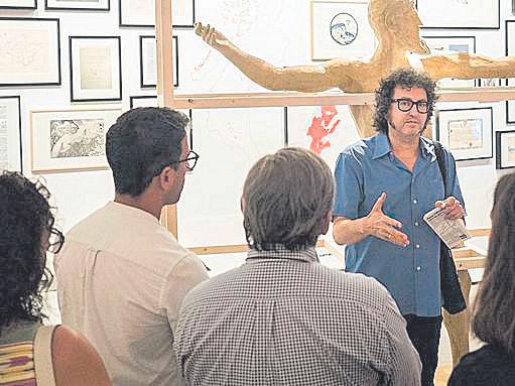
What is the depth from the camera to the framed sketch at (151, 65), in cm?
524.6
